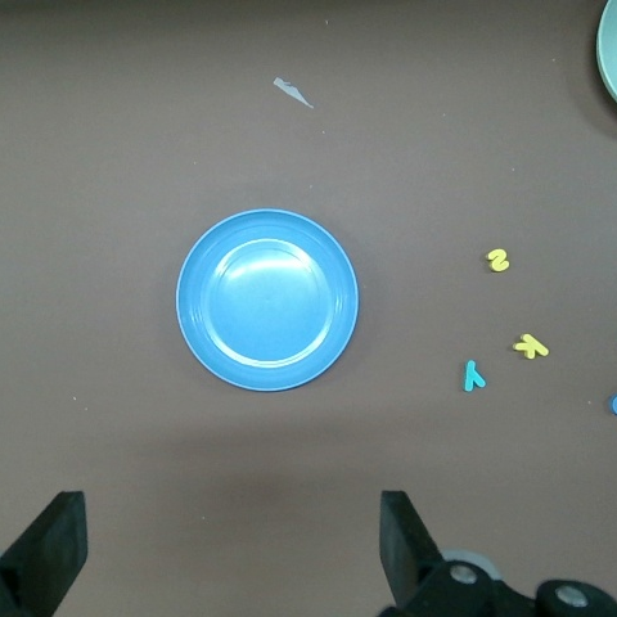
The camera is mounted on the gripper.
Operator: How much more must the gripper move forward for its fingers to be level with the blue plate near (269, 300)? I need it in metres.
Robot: 0.398 metres.
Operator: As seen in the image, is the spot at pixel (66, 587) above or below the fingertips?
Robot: Below.
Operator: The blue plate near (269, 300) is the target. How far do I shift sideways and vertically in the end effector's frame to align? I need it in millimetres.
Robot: 13 millimetres right and 43 millimetres up.
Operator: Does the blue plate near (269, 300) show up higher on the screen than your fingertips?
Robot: Yes.
